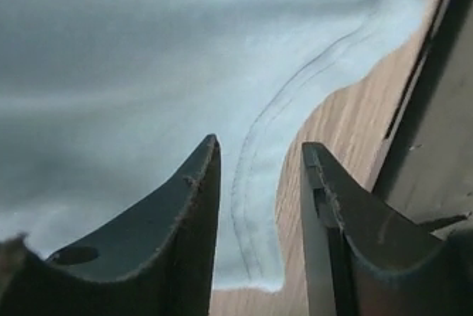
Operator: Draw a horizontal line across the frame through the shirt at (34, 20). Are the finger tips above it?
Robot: no
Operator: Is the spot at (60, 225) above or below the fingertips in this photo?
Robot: below
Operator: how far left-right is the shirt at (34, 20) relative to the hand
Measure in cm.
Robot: left 6.1 centimetres
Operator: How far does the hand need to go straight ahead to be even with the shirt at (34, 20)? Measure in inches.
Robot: roughly 1.0 inches
